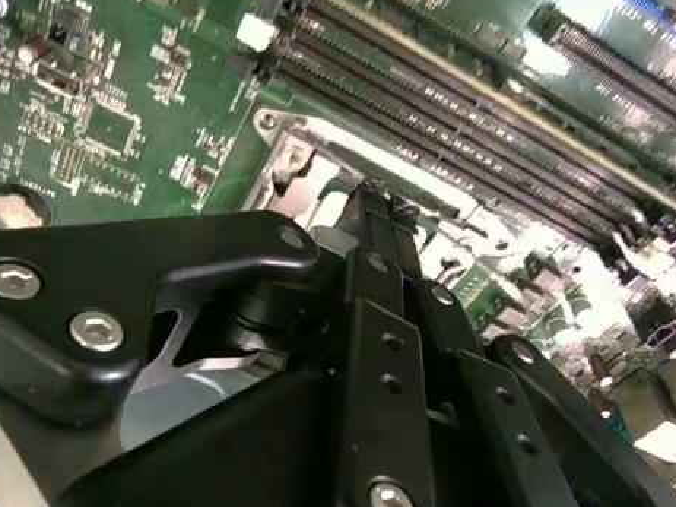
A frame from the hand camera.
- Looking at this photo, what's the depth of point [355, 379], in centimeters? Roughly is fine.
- 8 centimeters
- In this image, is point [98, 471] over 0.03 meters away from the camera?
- Yes
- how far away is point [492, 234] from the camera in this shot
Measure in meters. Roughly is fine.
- 0.21 meters
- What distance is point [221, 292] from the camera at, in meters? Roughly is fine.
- 0.10 meters
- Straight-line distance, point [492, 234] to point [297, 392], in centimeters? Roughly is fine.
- 14 centimeters
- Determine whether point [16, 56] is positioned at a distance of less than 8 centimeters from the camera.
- No
